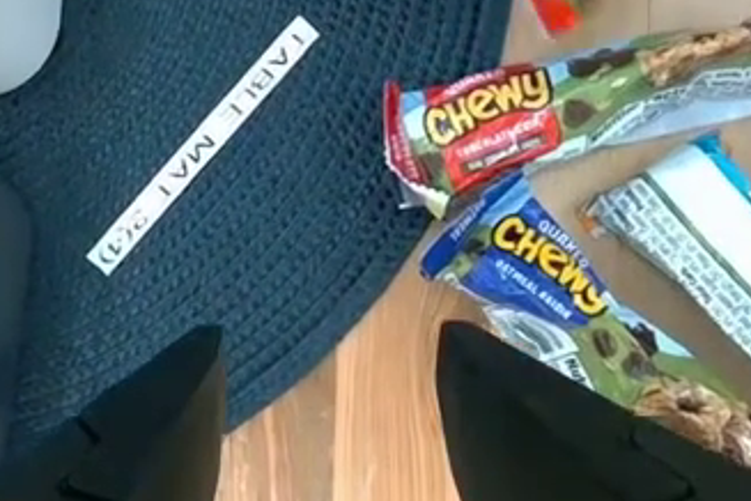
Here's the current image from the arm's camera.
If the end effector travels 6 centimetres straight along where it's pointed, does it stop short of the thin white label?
Yes
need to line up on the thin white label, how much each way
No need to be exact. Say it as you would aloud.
Left: three centimetres; up: zero centimetres
